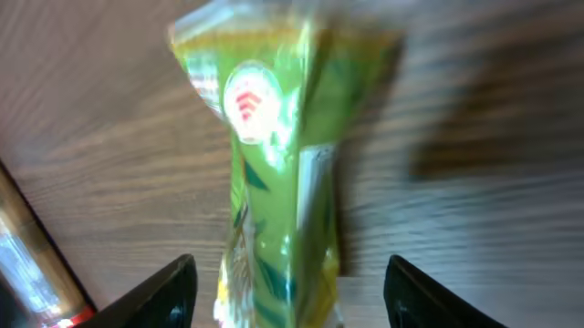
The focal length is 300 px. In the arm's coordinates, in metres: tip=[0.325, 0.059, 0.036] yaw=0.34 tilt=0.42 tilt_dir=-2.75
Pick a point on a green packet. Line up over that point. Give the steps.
Green packet: pixel (273, 182)
Going straight down, the gripper lands at: (297, 256)
Error right in the picture ≈ -0.009 m
Error up in the picture ≈ 0.026 m
Picture right, in the arm's axes = (cos(yaw), sin(yaw)) = (cos(0.34), sin(0.34)) = (0.943, 0.333)
Picture up, in the arm's axes = (-sin(yaw), cos(yaw)) = (-0.333, 0.943)
Move = error right × picture right + error up × picture up = -0.009 × (0.943, 0.333) + 0.026 × (-0.333, 0.943) = (-0.017, 0.022) m
Goal = tip + move = (0.325, 0.059) + (-0.017, 0.022) = (0.308, 0.081) m
Length of the move = √((-0.017)² + 0.022²) = 0.028 m
Lined up before the move (within 0.02 m)? 0.028 ≥ 0.02, so no
